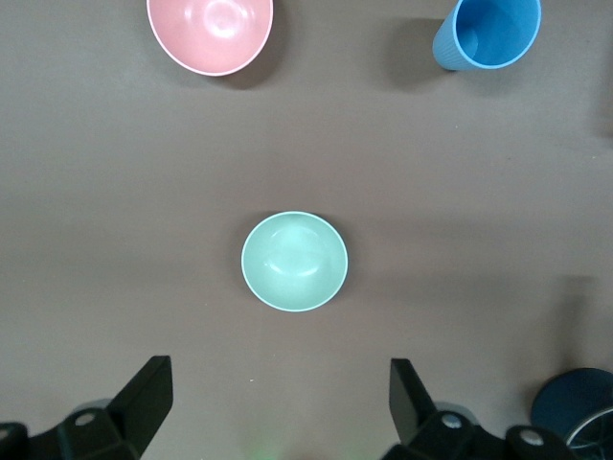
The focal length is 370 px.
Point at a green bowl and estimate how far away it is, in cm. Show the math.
Location: (294, 261)
Opposite edges: (240, 261), (348, 261)
Apparent span = 348 - 240 = 108 px
Actual span ≈ 13.9 cm
Depth = focal length × actual span / apparent span = 370 × 13.9 / 108 = 47.6 cm
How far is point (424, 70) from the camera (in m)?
0.452
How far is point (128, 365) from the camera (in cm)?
56.5
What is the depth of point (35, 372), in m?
0.571
